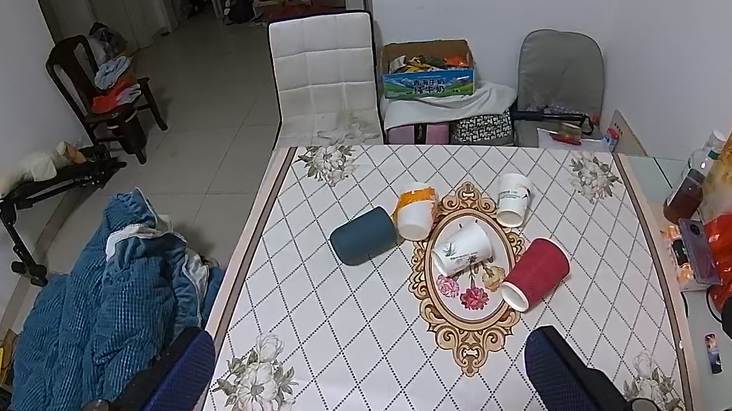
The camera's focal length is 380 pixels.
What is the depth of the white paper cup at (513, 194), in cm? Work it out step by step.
Real size ≈ 11.1 cm
Edge pixels: (512, 228), (514, 172)
Size in the image = √((514 − 512)² + (228 − 172)²) = 56 px
Depth = focal length × real size / size in the image = 380 × 11.1 / 56 = 75.3 cm
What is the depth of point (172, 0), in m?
4.002
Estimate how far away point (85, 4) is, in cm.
261.4
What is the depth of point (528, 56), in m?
1.350
